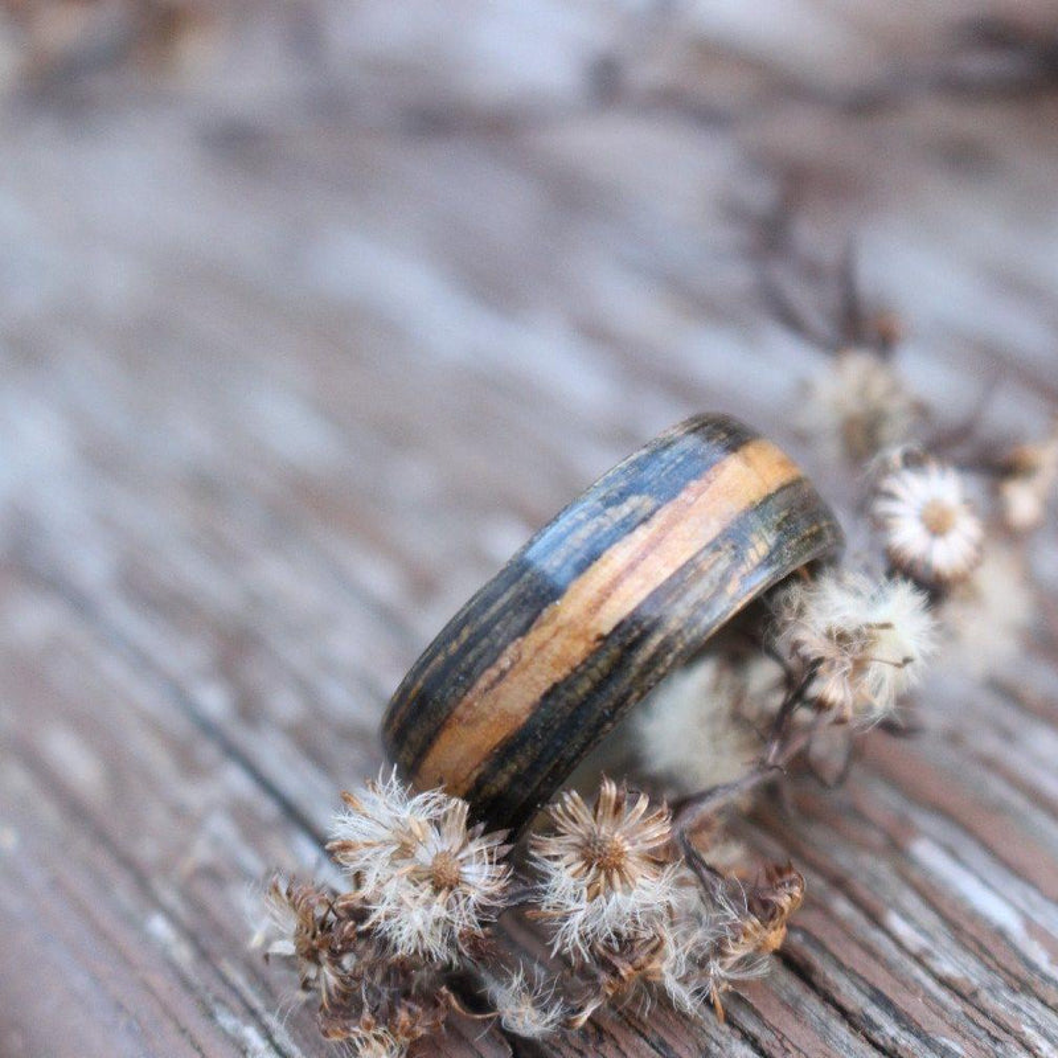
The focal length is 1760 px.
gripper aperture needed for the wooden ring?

0.8 cm

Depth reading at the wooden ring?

7.5 cm

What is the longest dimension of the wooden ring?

2.1 cm

